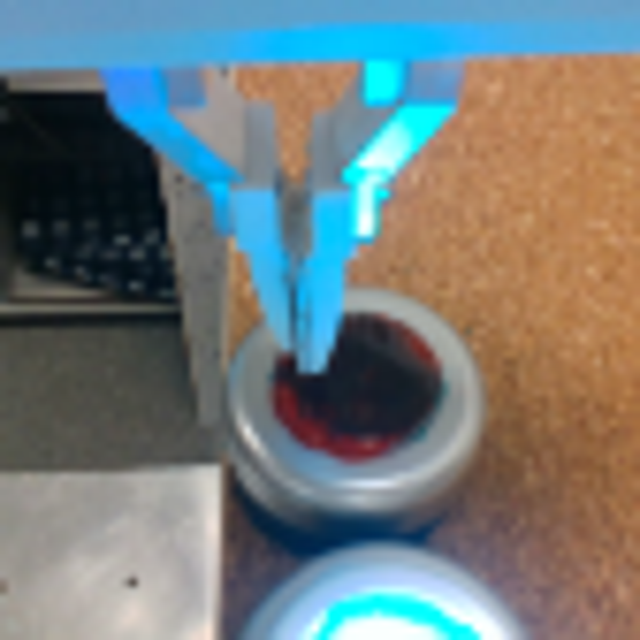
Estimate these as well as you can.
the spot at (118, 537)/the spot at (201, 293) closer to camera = spot at (118, 537)
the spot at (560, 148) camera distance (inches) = 12.1
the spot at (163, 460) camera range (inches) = 61.2
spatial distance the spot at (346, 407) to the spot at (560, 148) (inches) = 6.6
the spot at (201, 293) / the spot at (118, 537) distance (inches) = 28.1
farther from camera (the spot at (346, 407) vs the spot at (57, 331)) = spot at (57, 331)
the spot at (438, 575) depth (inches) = 6.7
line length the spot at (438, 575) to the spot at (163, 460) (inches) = 56.7
